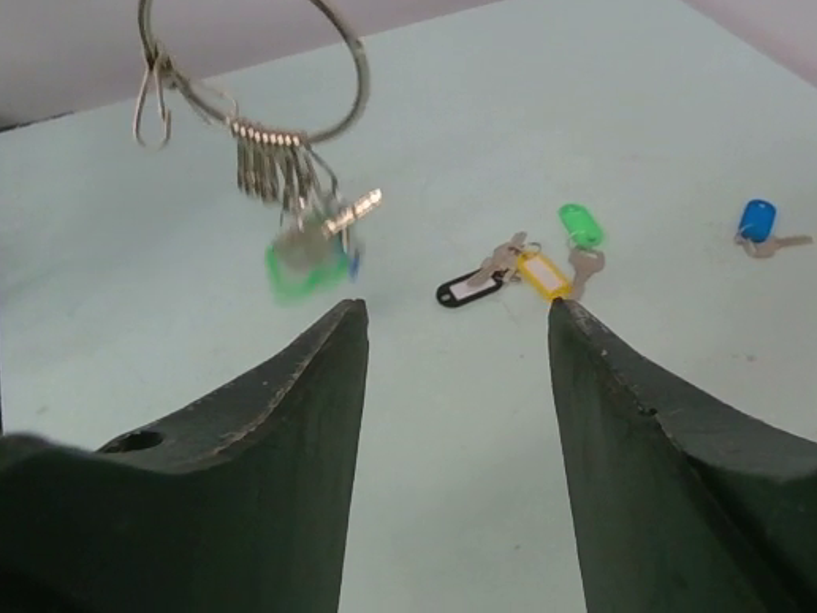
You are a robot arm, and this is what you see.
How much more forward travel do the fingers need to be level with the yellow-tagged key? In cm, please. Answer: approx. 20 cm
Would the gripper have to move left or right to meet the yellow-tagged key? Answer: right
